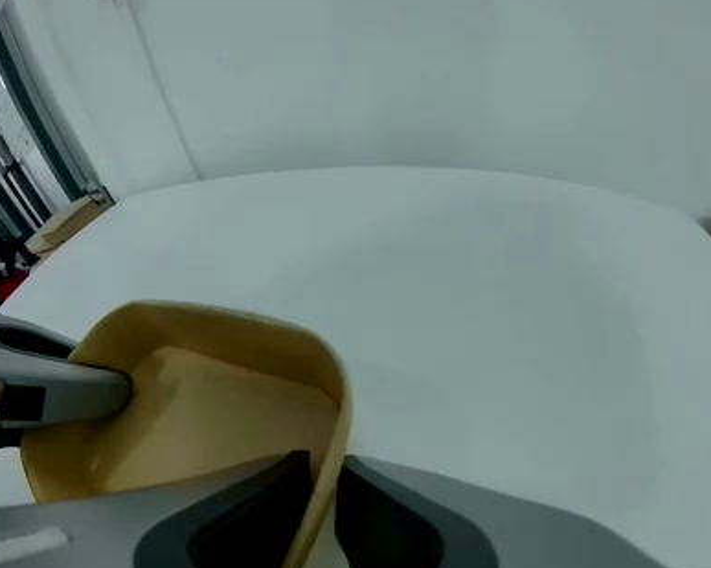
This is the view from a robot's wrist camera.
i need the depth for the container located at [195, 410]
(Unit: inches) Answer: 5.1 in
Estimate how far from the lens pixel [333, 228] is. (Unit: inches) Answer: 10.6 in
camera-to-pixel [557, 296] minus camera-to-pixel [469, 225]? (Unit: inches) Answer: -2.9 in
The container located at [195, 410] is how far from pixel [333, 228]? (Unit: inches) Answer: 7.8 in
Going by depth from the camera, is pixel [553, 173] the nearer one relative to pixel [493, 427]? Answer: nope
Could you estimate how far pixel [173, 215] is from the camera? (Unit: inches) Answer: 16.0 in
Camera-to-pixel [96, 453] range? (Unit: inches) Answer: 4.3 in
